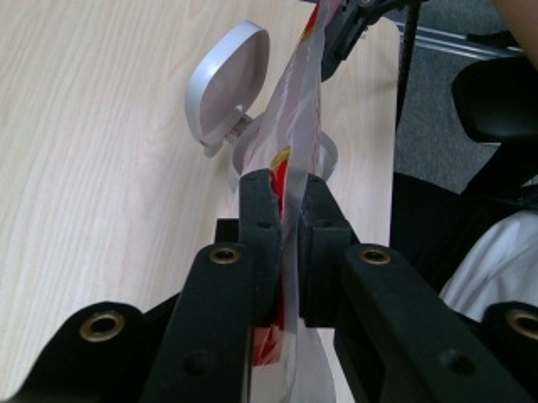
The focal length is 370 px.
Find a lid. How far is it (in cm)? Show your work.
Pixel: (229, 81)
Edge pixels: (203, 149), (246, 20)
Size in pixels = sqrt((246 - 203)^2 + (149 - 20)^2) = 136 px
Physical size ≈ 8.8 cm
Distance from the camera = focal length * physical size / size in pixels = 370 * 8.8 / 136 = 23.9 cm
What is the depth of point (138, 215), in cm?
35.6
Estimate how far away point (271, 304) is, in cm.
8.7
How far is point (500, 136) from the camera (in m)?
0.346
